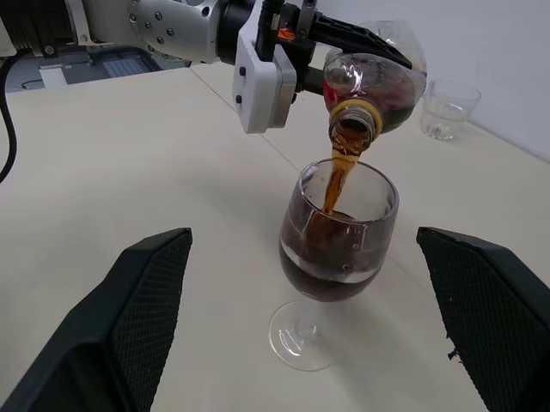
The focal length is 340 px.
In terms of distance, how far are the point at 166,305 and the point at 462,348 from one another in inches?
2.82

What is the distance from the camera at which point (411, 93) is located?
190mm

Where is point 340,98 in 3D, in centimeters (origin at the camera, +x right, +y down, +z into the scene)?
(4.0, -5.7, 18.5)

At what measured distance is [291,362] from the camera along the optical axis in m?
0.297

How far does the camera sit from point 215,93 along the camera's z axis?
66.0 cm

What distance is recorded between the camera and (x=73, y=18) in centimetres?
23.5

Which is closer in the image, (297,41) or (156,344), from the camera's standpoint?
(156,344)

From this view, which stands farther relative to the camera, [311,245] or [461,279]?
[311,245]

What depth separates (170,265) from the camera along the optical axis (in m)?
0.084

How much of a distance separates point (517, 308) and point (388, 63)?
163mm

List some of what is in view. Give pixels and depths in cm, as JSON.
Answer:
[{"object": "drink", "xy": [333, 183], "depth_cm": 20.6}, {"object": "tumbler", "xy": [445, 110], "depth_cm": 57.9}]

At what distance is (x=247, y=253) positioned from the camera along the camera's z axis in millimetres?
378

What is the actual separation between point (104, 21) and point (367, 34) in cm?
18.4

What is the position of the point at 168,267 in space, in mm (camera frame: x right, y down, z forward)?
(-24, 16, 83)

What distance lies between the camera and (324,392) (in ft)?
0.922

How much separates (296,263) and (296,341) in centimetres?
14.0

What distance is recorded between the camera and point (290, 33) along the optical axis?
8.18 inches
